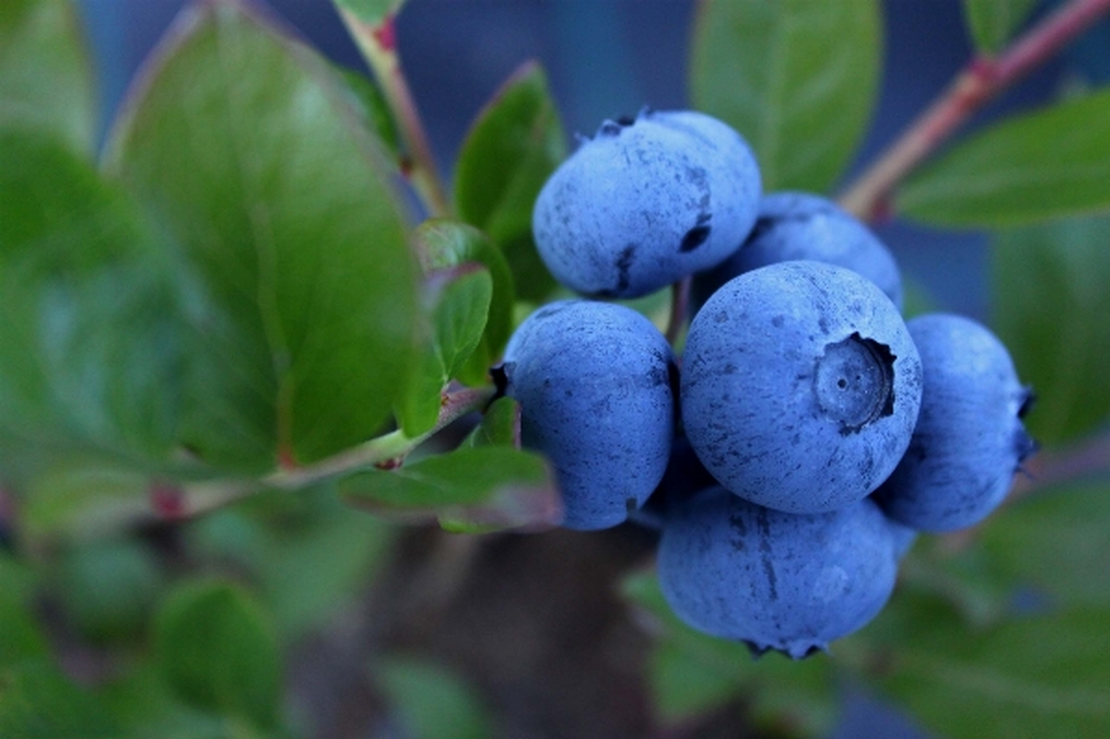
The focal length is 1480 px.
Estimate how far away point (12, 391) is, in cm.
8.0
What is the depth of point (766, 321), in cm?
8.3
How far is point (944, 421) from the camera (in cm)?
9.2
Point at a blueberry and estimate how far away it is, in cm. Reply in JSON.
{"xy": [799, 386], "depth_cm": 8.3}
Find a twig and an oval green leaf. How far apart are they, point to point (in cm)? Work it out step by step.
Twig: at (401, 106), depth ≈ 11.0 cm
Oval green leaf: at (512, 171), depth ≈ 11.0 cm
Difference across the image ≈ 1.0 cm
Depth difference = 11.0 - 11.0 = 0.0 cm
Straight-line distance = sqrt(difference across the image^2 + depth difference^2) = sqrt(1.0^2 + 0.0^2) = 1.0 cm
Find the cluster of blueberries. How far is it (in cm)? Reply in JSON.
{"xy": [753, 386], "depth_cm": 8.3}
